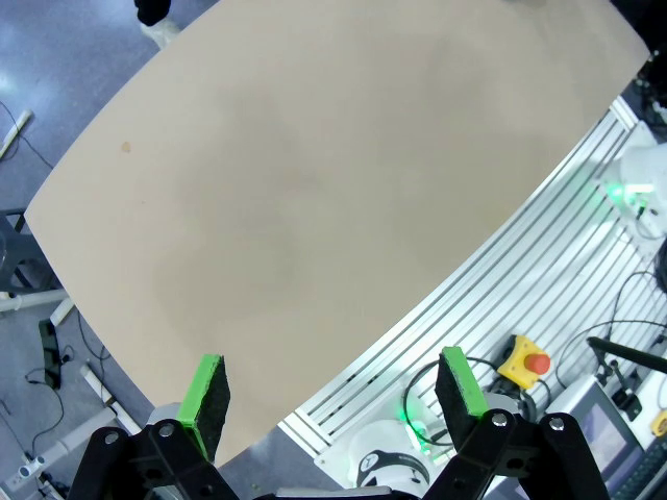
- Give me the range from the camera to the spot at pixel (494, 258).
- About 672 mm.
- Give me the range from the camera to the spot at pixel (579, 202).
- About 664 mm.
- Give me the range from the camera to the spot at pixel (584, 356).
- About 673 mm.
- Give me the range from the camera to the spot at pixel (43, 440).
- About 1483 mm.
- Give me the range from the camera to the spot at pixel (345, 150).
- About 537 mm.
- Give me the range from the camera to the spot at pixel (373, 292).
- About 540 mm.
